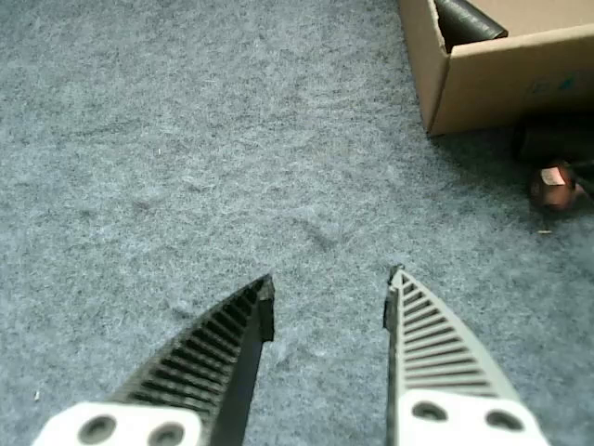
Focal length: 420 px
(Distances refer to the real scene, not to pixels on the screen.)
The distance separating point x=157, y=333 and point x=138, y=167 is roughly 79 millimeters.
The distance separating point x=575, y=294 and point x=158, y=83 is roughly 208 millimeters.
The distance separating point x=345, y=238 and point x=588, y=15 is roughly 151 millimeters.
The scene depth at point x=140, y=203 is 194 millimeters.
